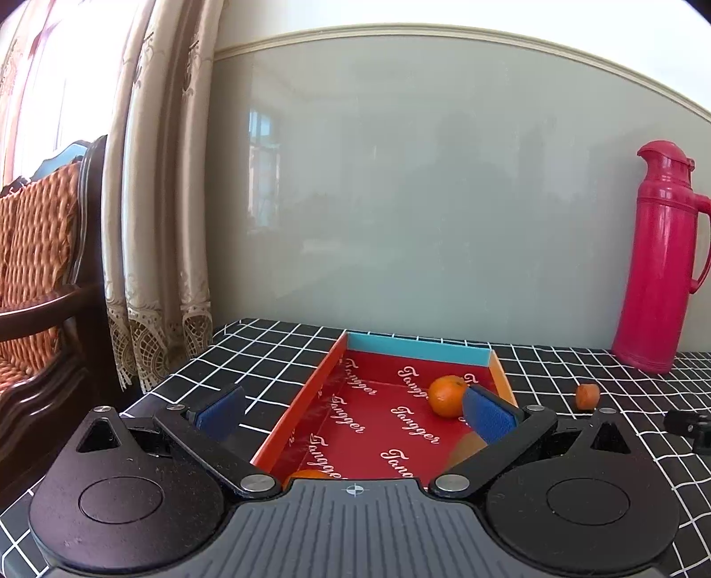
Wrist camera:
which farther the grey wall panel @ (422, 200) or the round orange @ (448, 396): grey wall panel
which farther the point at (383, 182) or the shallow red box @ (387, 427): point at (383, 182)
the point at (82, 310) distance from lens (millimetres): 486
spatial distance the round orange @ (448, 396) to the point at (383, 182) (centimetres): 36
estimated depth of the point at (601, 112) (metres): 0.40
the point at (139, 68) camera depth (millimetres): 373
